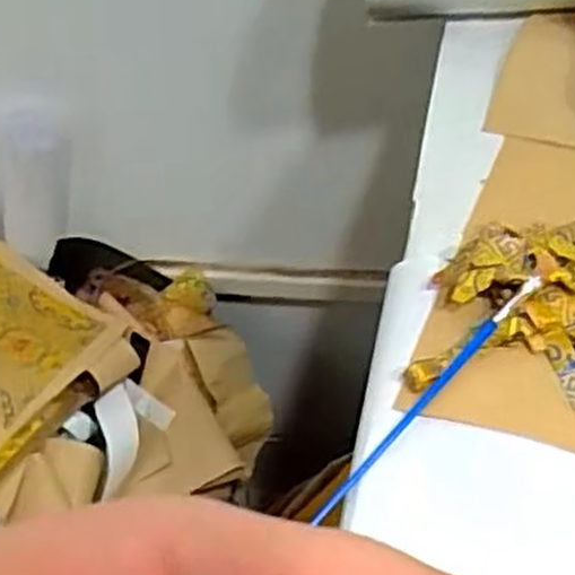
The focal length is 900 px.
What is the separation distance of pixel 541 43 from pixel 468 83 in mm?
53

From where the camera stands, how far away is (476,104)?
48.8 cm

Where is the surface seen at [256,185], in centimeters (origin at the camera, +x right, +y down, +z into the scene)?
(-2.3, -8.8, 82.8)

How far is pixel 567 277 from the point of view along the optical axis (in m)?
0.388

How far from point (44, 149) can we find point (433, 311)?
0.484 m

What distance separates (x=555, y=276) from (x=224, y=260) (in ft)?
1.732

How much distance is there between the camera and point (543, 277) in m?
0.386

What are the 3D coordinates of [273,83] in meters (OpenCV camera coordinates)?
(-0.007, -0.156, 0.728)

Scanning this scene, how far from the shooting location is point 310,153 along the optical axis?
0.786m

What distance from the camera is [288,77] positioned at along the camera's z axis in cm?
72.1

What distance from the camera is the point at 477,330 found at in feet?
1.231

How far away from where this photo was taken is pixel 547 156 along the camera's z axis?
1.534ft

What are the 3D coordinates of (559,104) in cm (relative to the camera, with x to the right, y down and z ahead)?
(14.7, -9.7, 48.3)

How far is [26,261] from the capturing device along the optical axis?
2.882ft

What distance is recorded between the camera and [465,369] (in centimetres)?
37.1
